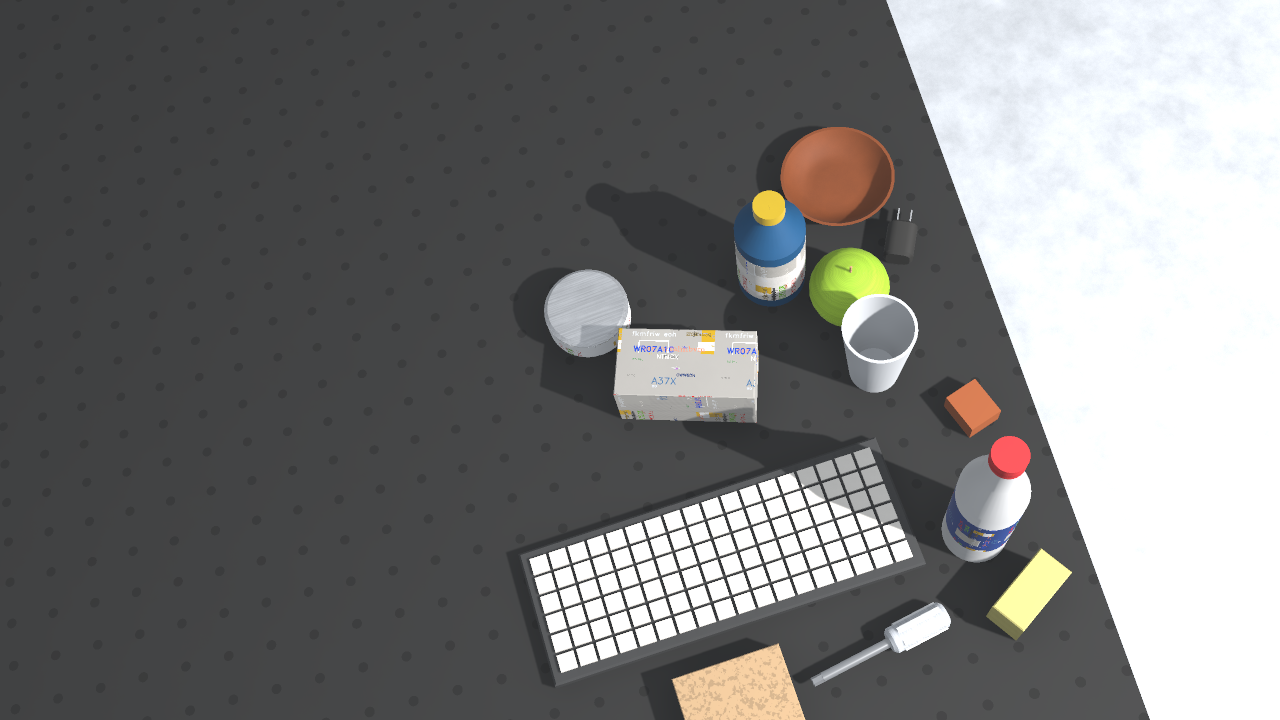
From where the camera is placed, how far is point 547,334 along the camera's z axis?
138.4 centimetres

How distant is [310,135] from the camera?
150.5 cm

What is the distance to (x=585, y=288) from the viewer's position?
4.460 ft

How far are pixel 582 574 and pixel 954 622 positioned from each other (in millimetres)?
344

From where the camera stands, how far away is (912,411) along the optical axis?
51.65 inches

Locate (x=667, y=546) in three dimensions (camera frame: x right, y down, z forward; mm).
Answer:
(26, 175, 1270)

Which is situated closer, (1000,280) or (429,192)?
(429,192)

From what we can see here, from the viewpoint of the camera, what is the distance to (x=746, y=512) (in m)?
1.278

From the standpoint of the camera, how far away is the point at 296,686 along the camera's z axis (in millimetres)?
1276

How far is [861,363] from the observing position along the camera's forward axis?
1242 mm

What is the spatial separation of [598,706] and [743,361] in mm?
345

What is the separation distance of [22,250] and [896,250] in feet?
3.096

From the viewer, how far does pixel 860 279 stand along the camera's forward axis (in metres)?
1.292

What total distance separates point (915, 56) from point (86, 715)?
64.47 inches

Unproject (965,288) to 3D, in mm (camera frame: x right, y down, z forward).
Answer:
(325, -71, 1354)

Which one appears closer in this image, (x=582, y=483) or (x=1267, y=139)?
(x=582, y=483)

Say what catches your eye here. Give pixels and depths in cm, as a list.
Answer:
- bowl (837, 176): 141.1 cm
- block (1028, 594): 119.0 cm

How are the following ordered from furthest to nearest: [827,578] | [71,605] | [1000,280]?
1. [1000,280]
2. [71,605]
3. [827,578]
